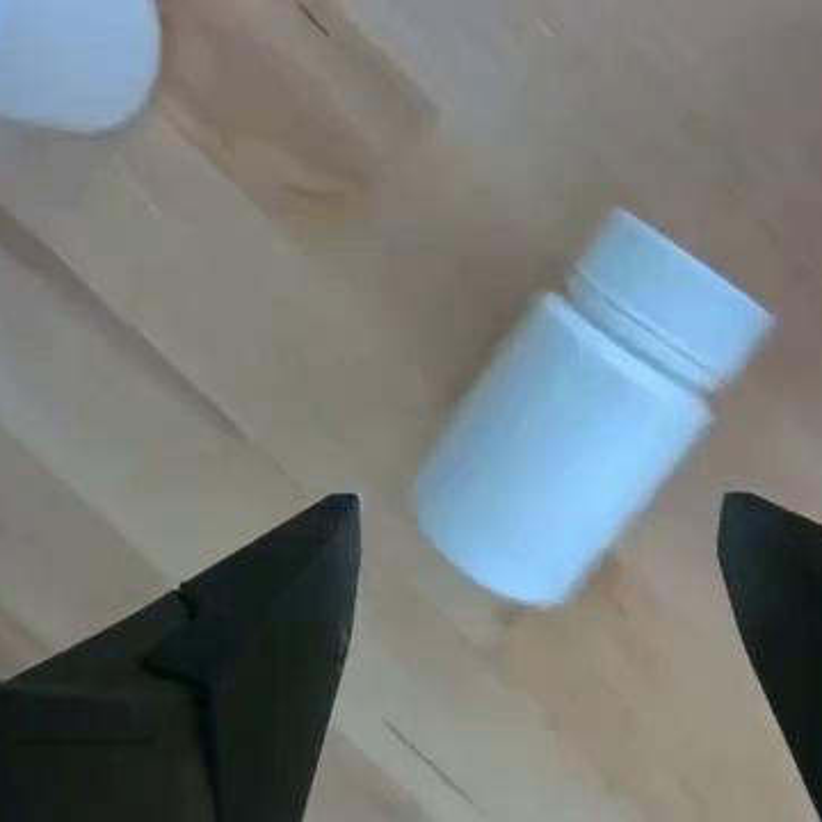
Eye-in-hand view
sideways + vertical offset from gripper axis to the white pill bottle at (x=585, y=423)
Answer: Jog 0.7 centimetres to the right and 0.7 centimetres up.
